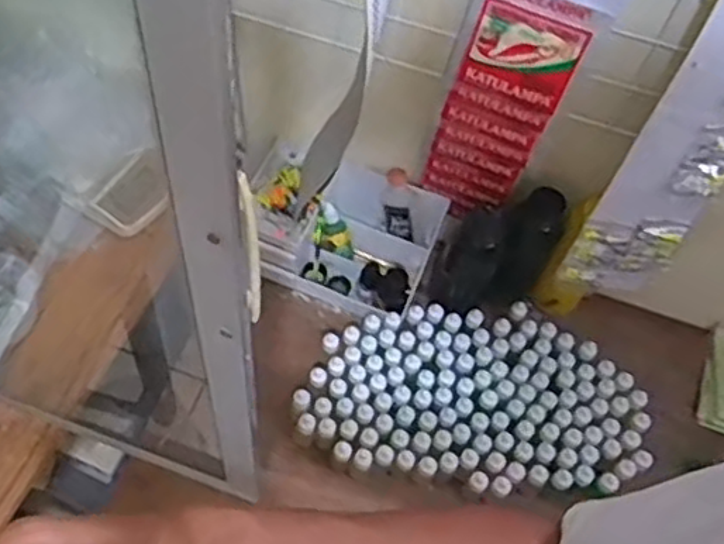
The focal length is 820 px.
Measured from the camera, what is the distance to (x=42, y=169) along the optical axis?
878mm

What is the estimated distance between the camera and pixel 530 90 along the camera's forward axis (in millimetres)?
769

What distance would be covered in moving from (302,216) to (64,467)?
57.1cm

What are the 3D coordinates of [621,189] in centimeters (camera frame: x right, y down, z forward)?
(25.0, -8.0, 80.7)

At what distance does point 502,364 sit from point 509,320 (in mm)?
55

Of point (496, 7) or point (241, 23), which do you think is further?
point (241, 23)

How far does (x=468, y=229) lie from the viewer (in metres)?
0.883

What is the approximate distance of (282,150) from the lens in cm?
99.9

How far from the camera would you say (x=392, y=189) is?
0.978m

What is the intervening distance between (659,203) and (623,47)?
0.169 meters

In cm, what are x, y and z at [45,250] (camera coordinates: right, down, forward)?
(-34.4, -2.4, 87.5)

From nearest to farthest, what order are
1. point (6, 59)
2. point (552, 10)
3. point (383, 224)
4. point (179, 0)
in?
point (179, 0)
point (552, 10)
point (6, 59)
point (383, 224)

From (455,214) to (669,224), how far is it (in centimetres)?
25.0

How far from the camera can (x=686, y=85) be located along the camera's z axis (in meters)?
0.692

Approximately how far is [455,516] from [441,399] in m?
0.411

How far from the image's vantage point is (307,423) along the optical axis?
883mm

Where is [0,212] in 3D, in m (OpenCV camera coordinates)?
(-0.361, -0.060, 0.798)

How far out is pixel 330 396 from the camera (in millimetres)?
896

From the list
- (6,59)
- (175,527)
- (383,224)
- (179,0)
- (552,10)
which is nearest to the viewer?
(179,0)

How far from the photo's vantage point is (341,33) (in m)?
0.822

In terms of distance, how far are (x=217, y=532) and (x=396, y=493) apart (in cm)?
49.6

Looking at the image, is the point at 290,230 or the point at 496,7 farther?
the point at 290,230
